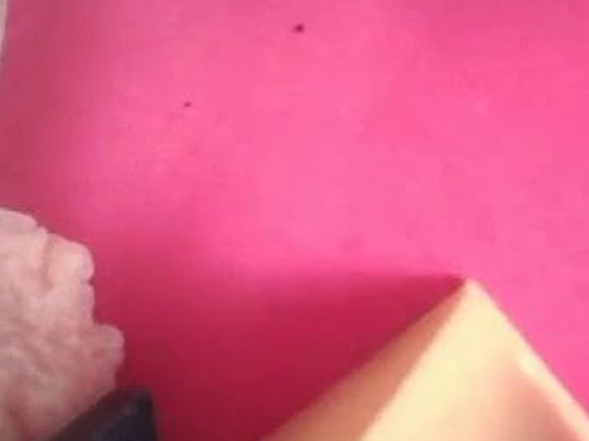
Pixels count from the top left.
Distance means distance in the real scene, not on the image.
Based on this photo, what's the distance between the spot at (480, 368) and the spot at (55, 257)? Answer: 5.9cm
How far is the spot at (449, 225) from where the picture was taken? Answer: 13.3cm
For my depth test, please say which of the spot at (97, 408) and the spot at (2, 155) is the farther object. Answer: The spot at (2, 155)
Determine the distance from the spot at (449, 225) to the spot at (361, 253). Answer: 1.4cm
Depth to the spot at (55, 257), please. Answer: 12.1cm
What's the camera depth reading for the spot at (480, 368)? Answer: 11.5cm
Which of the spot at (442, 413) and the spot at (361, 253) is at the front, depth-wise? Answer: The spot at (442, 413)
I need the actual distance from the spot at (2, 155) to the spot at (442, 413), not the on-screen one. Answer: 7.7cm
